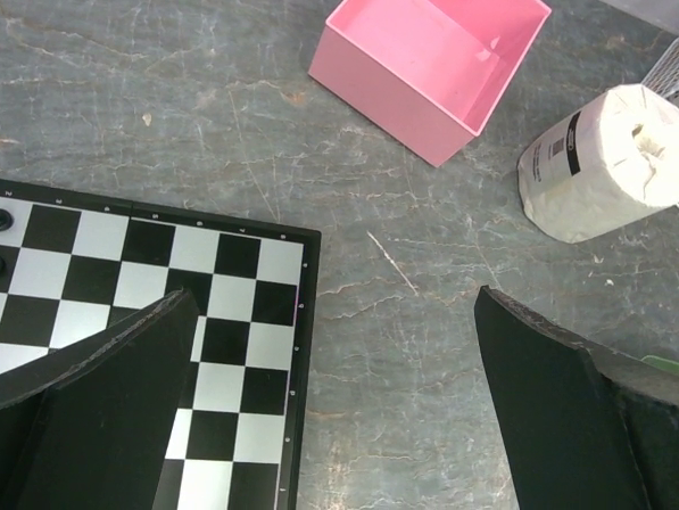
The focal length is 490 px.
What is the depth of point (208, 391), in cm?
33.9
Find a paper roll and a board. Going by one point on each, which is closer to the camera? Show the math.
Paper roll: pixel (605, 167), depth ≈ 37.9 cm
Board: pixel (97, 253), depth ≈ 34.2 cm
Comparison: 34.2 < 37.9
Closer to the camera: board
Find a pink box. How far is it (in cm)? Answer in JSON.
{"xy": [431, 29], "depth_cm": 49.6}
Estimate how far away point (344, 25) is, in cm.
44.6
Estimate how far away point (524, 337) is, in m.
0.110
